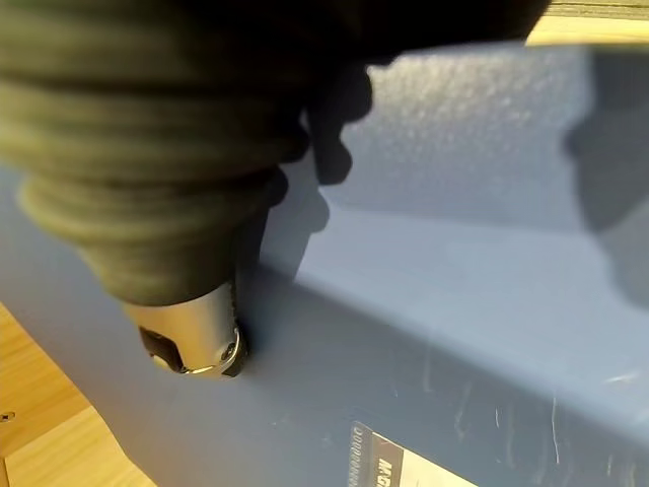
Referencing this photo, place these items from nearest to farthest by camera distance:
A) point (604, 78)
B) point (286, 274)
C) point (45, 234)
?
point (604, 78)
point (286, 274)
point (45, 234)

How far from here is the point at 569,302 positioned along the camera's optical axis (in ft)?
0.210

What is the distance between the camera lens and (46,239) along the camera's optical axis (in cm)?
16.3

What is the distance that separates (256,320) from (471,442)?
0.075 meters

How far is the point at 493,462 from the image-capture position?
9.2cm

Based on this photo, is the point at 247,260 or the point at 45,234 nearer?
the point at 247,260

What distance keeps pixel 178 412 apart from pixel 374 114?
0.207 meters

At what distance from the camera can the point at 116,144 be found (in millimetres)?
55

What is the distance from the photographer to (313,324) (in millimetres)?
100

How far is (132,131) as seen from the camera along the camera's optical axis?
0.054m

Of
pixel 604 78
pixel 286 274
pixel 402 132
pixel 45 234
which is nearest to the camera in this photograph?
pixel 604 78

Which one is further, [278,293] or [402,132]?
[278,293]

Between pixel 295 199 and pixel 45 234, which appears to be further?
pixel 45 234

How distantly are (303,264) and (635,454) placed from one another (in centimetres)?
8.8

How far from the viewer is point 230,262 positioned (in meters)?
0.086

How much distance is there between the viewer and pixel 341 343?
3.85 inches

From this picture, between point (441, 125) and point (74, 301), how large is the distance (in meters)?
0.237

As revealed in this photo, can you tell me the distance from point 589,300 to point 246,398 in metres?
0.127

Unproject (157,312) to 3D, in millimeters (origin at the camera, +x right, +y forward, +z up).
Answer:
(-41, 86, -15)

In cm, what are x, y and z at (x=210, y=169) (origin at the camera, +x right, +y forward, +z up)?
(-1.9, 6.2, 1.7)

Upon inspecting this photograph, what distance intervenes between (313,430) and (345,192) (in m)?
0.098

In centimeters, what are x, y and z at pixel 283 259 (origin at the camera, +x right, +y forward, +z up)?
(-0.8, 9.5, 0.0)

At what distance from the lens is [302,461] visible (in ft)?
0.482
